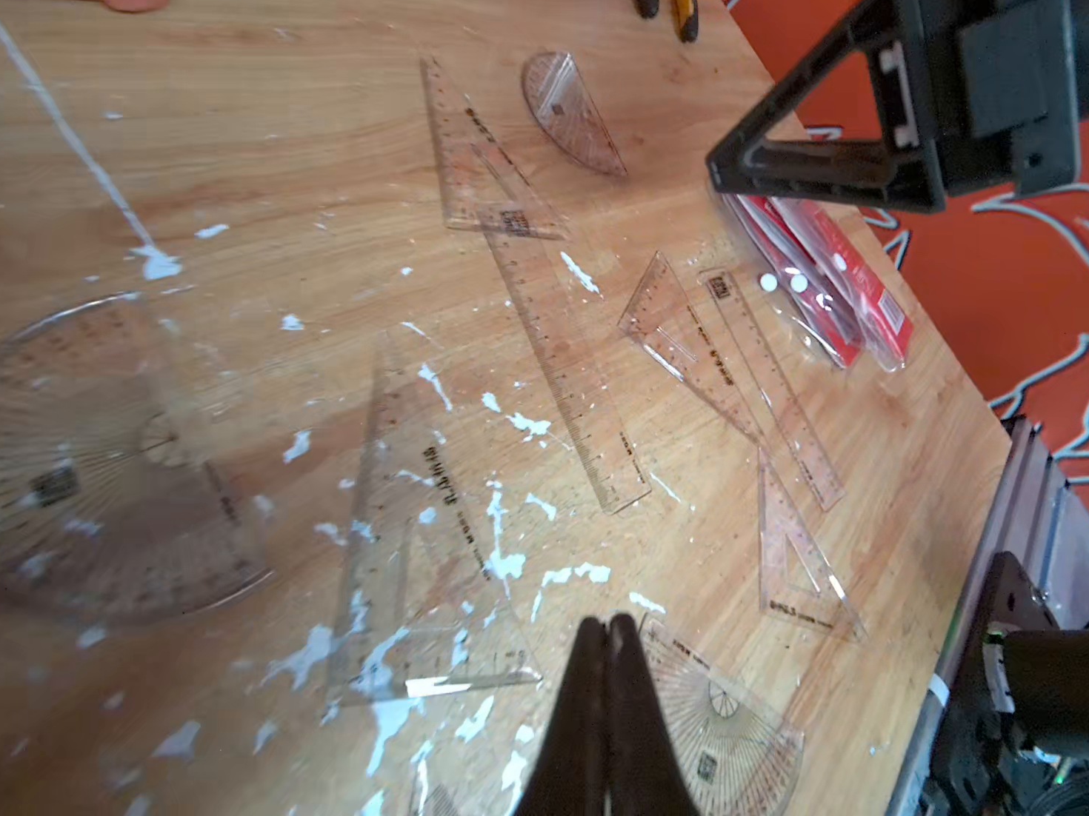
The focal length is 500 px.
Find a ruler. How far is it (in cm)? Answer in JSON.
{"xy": [490, 200], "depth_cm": 26.2}
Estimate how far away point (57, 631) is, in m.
0.13
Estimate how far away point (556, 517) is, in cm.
21.3
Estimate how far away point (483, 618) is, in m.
0.18
